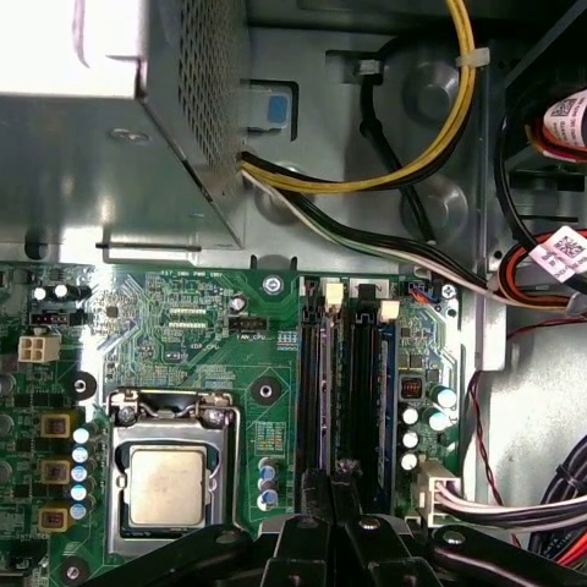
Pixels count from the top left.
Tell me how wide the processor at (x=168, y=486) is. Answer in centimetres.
3.2 centimetres.
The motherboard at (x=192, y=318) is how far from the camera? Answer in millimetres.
201 millimetres.
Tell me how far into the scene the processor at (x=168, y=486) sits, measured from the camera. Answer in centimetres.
19.3 centimetres.
